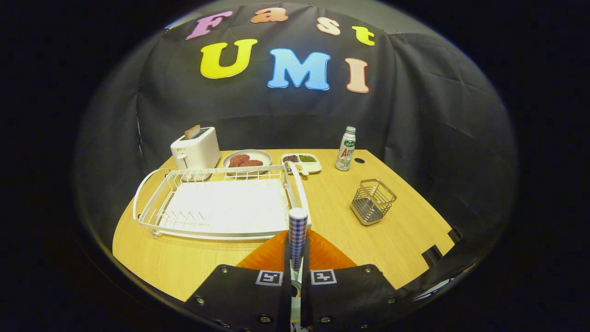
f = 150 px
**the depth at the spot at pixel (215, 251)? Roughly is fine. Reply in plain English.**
Close to 10 inches.

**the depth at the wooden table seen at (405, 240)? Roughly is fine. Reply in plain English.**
Close to 11 inches.

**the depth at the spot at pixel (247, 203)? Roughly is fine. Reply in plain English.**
Close to 16 inches.

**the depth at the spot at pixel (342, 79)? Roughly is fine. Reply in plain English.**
Close to 28 inches.

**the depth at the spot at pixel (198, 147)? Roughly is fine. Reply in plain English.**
Close to 16 inches.

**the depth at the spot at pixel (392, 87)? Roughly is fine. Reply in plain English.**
Close to 31 inches.

